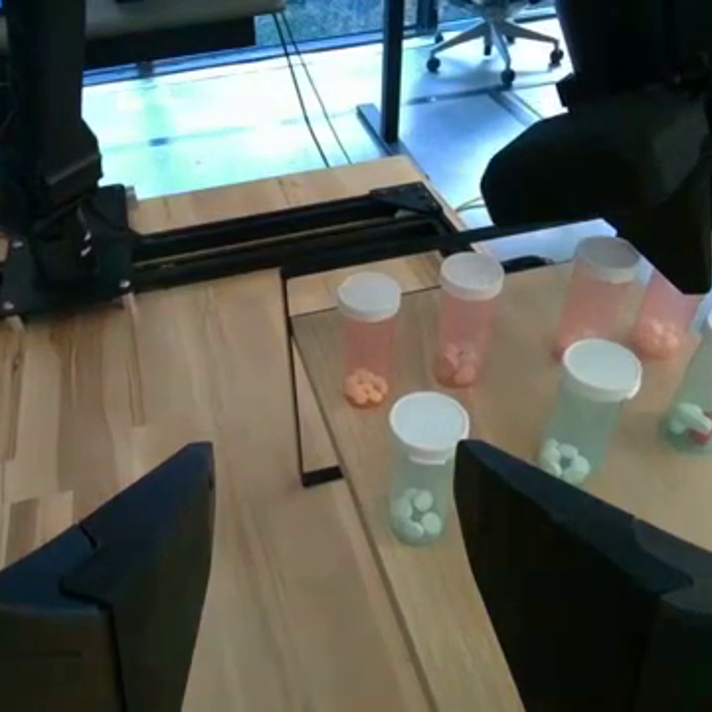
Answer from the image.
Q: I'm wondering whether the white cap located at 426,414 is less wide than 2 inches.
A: yep
